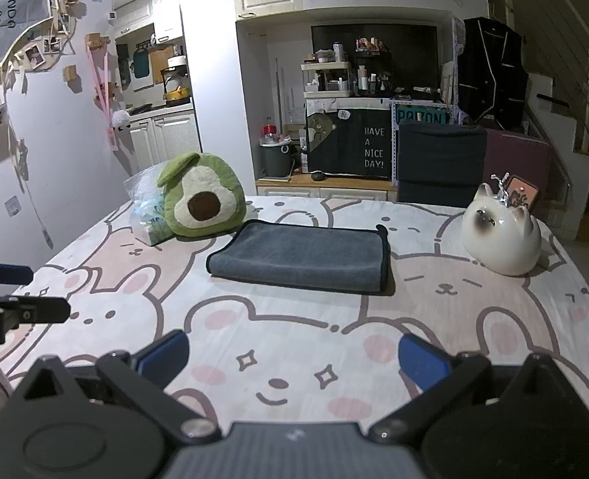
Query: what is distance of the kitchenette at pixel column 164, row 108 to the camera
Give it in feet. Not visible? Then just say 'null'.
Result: It's roughly 7.9 ft from the lens.
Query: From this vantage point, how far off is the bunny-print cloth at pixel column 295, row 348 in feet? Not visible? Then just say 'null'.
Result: Approximately 1.3 ft.
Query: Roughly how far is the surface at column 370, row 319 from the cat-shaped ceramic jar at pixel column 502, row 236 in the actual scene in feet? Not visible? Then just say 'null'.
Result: About 0.9 ft apart.
